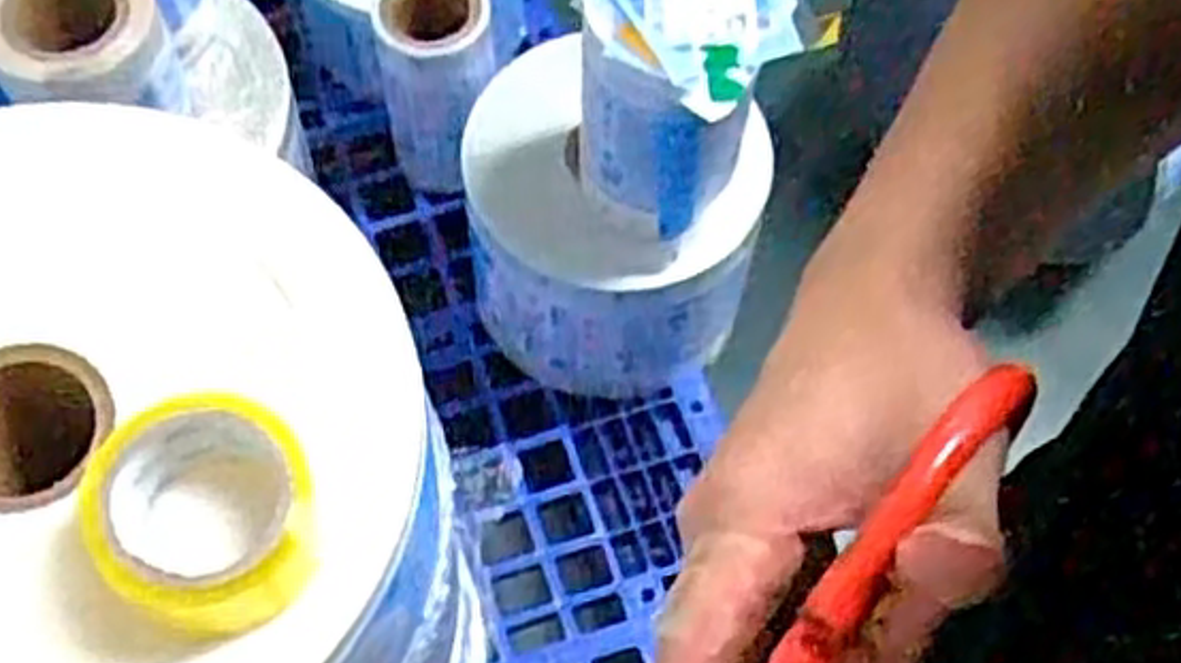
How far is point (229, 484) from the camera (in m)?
0.612
